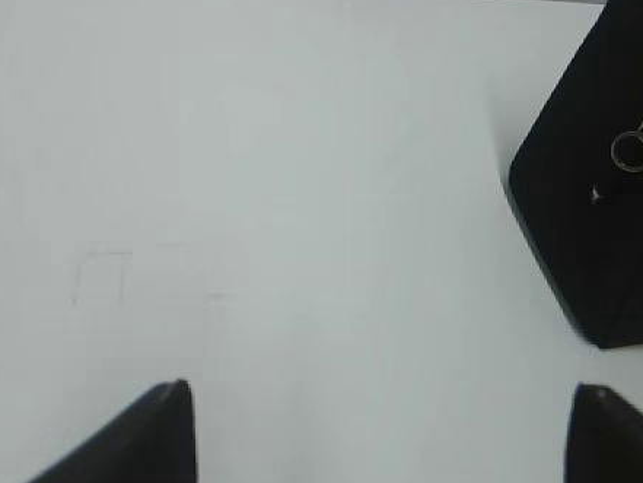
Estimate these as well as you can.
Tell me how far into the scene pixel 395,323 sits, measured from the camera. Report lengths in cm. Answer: 36.6 centimetres
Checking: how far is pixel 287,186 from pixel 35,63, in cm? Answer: 19.4 centimetres
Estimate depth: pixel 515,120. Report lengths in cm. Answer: 48.5 centimetres
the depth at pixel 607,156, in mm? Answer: 342 millimetres
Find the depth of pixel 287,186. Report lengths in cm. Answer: 42.6 centimetres
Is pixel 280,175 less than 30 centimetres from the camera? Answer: no
